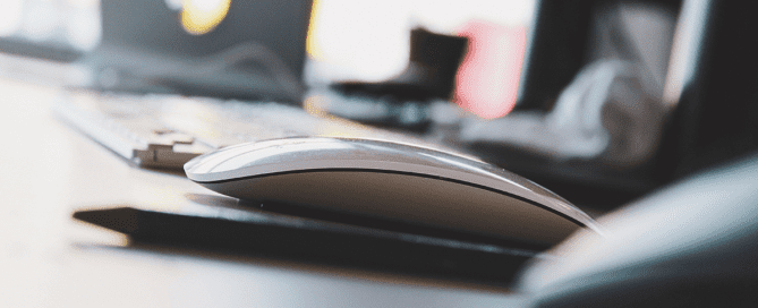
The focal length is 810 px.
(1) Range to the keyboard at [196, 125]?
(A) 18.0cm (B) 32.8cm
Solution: B
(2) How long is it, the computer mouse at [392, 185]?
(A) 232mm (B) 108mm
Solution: B
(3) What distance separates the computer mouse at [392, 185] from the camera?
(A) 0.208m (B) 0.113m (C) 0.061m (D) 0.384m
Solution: A
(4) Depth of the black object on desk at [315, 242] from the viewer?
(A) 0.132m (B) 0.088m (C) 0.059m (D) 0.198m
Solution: D
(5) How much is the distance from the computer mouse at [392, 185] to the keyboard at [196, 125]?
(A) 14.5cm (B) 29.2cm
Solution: A
